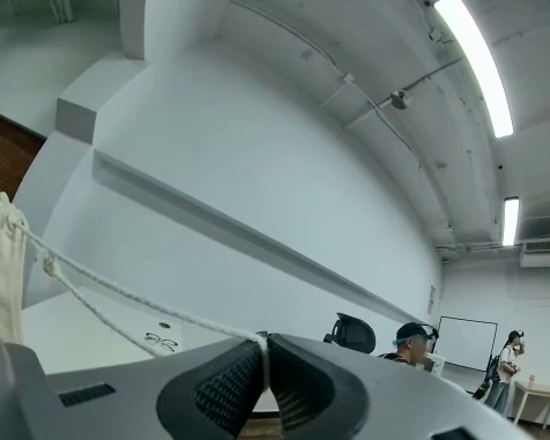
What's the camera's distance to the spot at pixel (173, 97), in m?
approx. 1.081 metres
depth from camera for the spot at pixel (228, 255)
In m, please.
approx. 1.199 metres
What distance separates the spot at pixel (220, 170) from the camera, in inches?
approx. 45.3 inches
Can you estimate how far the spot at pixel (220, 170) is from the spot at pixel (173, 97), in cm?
approx. 69.8 centimetres
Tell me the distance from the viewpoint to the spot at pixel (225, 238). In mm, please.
approx. 1217 millimetres
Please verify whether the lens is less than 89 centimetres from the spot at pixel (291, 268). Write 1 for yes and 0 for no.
0
